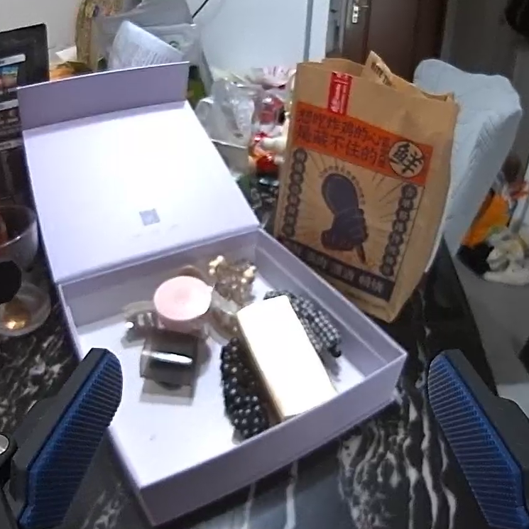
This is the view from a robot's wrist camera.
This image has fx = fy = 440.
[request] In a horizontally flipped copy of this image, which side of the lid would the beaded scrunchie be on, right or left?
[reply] left
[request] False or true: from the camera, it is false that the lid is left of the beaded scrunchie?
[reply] false
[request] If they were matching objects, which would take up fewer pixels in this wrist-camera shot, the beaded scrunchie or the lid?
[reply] the lid
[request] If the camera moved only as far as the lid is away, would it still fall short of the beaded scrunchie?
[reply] no
